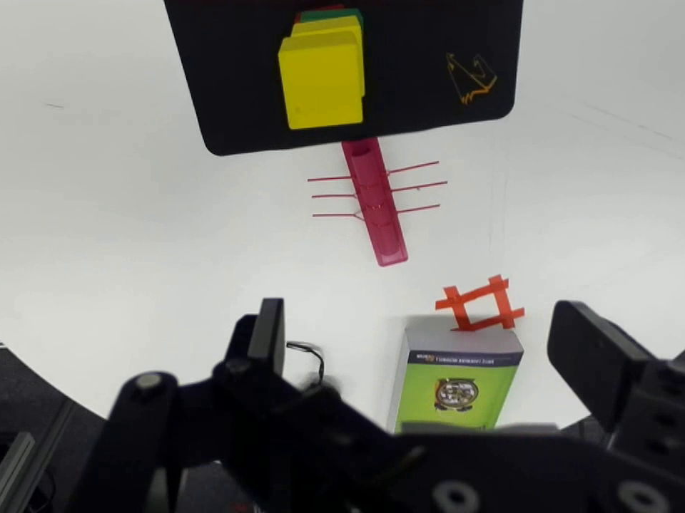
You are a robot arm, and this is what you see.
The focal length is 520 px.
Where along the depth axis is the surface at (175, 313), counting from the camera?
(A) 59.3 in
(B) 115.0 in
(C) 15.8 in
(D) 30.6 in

(D)

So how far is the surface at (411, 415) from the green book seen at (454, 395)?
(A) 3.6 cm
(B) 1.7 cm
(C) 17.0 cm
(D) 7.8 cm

(D)

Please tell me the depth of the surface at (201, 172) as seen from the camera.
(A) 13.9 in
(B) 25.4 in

(B)

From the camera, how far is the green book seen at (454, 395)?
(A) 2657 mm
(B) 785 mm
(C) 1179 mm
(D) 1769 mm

(B)

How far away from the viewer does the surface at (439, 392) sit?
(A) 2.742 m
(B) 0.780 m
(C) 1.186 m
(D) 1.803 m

(B)

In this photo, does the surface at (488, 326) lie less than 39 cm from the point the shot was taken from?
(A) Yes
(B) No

(B)

